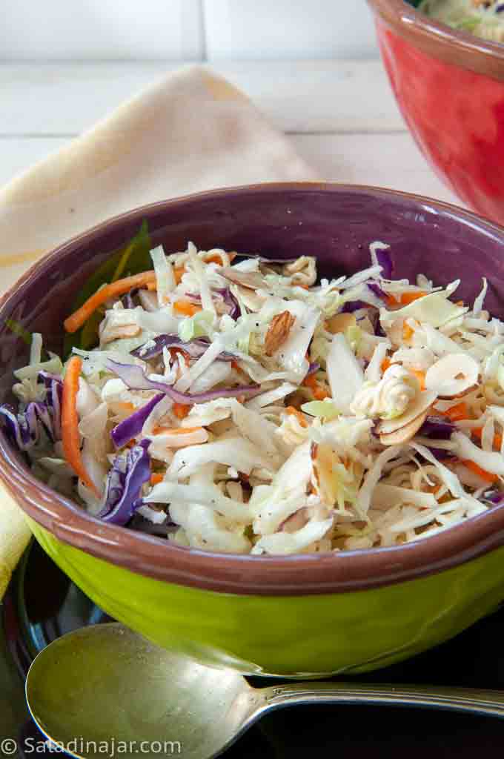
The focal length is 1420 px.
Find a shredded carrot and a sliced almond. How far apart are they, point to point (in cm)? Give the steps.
Shredded carrot: at (73, 422), depth ≈ 42.6 cm
Sliced almond: at (324, 472), depth ≈ 38.8 cm
Difference across the image ≈ 7.4 cm
Depth difference = 42.6 - 38.8 = 3.8 cm
Total distance = √(difference across the image² + depth difference²) = √(7.4² + 3.8²) = 8.3 cm
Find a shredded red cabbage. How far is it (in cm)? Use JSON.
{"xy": [176, 396], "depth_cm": 42.3}
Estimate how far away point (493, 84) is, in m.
0.488
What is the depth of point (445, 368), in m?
0.421
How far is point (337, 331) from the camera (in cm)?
46.0
